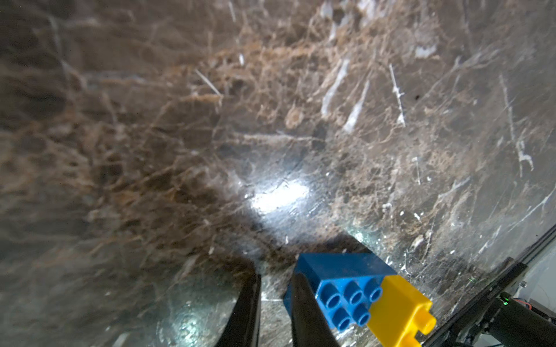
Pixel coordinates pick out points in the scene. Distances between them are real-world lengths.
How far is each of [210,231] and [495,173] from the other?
257 millimetres

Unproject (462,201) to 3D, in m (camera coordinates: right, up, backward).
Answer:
(0.164, -0.023, -0.171)

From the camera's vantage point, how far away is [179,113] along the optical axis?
0.063 metres

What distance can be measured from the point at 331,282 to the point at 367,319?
0.134 feet

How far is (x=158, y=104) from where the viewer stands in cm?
6.0

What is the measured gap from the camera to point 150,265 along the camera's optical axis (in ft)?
0.243

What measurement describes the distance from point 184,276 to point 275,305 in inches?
2.21

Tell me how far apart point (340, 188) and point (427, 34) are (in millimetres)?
84

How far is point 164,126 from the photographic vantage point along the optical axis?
63mm

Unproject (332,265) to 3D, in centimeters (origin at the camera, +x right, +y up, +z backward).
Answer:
(3.0, -4.5, -10.4)

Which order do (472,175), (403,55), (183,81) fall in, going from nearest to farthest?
(183,81)
(403,55)
(472,175)

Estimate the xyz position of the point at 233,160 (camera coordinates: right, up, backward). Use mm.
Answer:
(-16, 5, -75)

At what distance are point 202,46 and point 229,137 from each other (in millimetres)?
28

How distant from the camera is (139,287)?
0.075 m

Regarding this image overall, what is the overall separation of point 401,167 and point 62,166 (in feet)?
0.500

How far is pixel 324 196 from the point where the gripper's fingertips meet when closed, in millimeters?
47

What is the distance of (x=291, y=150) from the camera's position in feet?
0.278

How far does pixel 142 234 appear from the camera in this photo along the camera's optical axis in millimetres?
70

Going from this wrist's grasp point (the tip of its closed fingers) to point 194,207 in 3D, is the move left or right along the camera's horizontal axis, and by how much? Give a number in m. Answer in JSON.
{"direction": "left", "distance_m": 0.031}

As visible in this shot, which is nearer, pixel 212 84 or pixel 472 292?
pixel 212 84

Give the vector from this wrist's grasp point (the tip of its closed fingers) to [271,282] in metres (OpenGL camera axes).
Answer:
(-0.003, -0.004, -0.008)

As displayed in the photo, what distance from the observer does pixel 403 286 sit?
107 mm

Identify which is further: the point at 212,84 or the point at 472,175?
the point at 472,175

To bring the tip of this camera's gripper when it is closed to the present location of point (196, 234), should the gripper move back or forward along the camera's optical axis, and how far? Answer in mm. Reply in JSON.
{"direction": "back", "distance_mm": 17}

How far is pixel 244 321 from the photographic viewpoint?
0.217ft

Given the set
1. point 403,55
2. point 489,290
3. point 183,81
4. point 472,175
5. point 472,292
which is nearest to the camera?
point 183,81

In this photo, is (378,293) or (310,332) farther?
(378,293)
